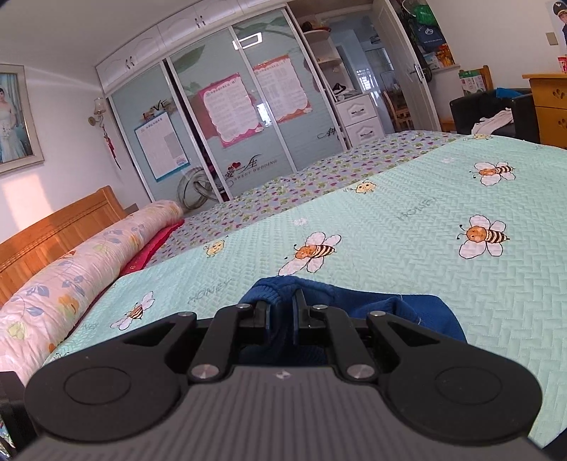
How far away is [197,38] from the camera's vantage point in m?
1.99

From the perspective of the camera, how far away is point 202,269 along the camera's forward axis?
814 mm

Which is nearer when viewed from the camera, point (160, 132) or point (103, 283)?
point (103, 283)

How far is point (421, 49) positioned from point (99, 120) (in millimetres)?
3376

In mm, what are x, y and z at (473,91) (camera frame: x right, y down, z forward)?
(1633, -1232, 1630)

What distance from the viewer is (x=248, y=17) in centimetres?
193.6

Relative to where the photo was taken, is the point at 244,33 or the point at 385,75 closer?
the point at 244,33

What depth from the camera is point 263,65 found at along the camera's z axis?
217.4 cm

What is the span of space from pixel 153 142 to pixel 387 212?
2513 mm

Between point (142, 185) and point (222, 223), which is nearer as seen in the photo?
point (222, 223)

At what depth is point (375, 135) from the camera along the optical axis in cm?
240.0

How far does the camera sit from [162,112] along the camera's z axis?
7.421 feet

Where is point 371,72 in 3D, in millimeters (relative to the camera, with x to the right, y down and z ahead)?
(1334, -2506, 3460)

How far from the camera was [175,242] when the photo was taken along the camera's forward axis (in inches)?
53.24

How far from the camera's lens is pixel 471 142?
82.0 cm

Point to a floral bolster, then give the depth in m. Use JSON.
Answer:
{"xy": [71, 280], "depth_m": 0.749}

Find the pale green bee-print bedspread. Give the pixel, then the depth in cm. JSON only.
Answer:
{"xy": [425, 231], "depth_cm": 49.6}

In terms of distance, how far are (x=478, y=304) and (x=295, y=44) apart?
2662 mm

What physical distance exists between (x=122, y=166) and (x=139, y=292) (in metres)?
1.96

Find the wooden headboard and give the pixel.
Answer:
(53, 234)
